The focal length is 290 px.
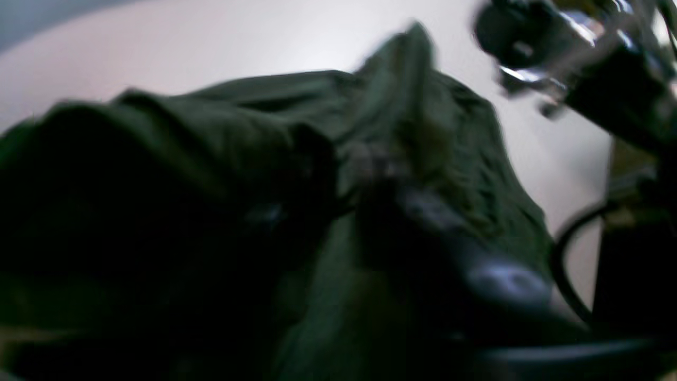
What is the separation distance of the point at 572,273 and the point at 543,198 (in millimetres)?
104

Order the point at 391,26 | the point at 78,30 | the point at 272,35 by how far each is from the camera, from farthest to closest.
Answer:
the point at 391,26 > the point at 272,35 > the point at 78,30

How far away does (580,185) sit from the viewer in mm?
472

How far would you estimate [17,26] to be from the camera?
0.18 m

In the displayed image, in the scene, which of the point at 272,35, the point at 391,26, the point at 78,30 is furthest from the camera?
the point at 391,26

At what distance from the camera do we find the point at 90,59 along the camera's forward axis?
196 mm

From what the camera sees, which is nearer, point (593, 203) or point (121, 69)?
point (121, 69)

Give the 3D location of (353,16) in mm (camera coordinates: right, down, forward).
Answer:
(11, -226, 365)

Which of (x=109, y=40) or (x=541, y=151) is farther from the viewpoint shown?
(x=541, y=151)

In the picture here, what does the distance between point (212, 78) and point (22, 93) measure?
0.11 metres

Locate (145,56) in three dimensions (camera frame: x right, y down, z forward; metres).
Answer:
(-0.150, -0.103, 0.216)

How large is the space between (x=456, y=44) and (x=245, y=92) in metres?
0.38

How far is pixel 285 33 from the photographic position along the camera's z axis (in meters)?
0.29

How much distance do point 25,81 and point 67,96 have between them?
2.3 centimetres

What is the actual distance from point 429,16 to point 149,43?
41.0cm

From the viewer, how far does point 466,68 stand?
1.471 ft

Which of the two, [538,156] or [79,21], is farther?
[538,156]

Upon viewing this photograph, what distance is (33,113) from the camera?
0.17 metres

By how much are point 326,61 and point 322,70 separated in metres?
0.02

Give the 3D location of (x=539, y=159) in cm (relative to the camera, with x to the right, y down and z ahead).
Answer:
(30.0, -5.2, 44.0)

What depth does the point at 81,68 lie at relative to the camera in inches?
7.52

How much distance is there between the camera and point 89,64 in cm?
19.5

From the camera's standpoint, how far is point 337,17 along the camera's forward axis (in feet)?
1.14
